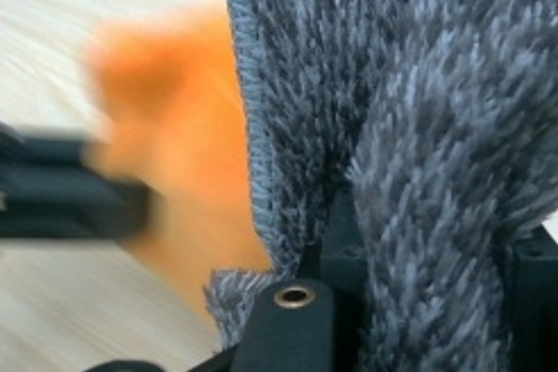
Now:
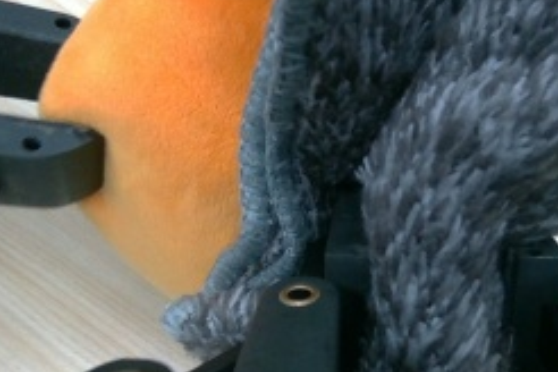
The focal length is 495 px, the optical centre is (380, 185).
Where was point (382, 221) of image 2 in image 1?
moved
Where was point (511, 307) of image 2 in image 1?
on the gripper
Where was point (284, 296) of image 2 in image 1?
on the gripper
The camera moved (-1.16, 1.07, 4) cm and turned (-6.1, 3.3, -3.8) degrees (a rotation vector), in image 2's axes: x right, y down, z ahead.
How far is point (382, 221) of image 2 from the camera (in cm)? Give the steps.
Same point in image 1: it moved, so can't triangulate
Estimated depth ≈ 7.2 cm
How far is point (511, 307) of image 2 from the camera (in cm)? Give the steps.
Same point in image 1: it moves with the camera, so can't triangulate
Estimated depth ≈ 7.8 cm
